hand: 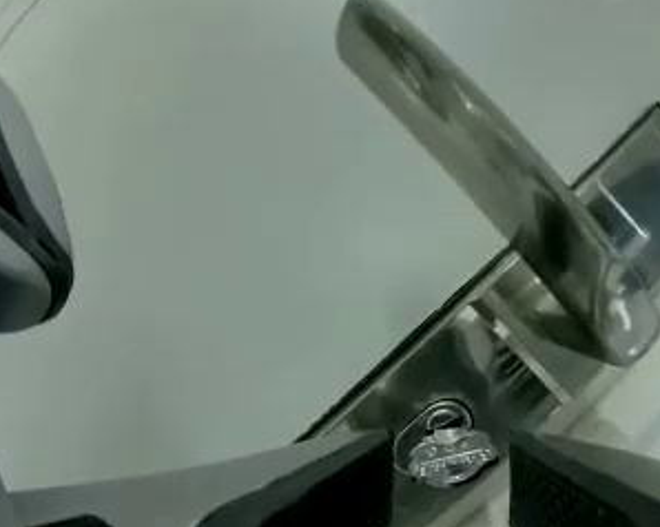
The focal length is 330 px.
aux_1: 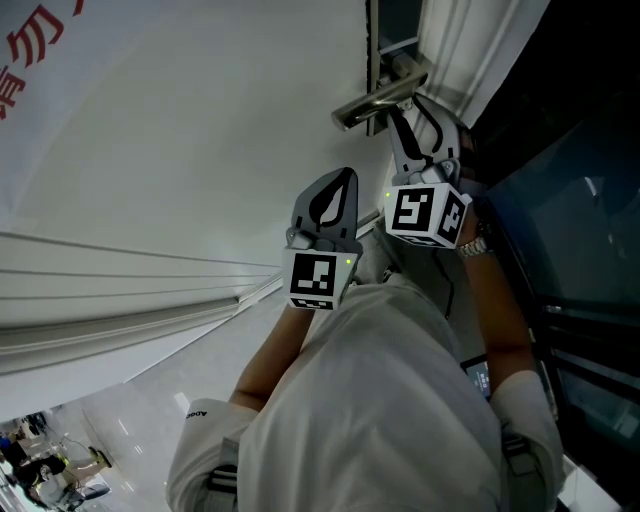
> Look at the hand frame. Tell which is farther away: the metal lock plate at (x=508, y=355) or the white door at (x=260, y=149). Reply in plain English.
That would be the white door.
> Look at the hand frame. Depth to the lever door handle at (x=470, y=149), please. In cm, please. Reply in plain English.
Maybe 7.7 centimetres.
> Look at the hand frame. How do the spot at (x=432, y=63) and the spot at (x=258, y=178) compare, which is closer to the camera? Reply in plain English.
The spot at (x=432, y=63) sits closer.
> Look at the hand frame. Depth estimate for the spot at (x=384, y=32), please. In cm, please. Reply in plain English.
8.0 centimetres.
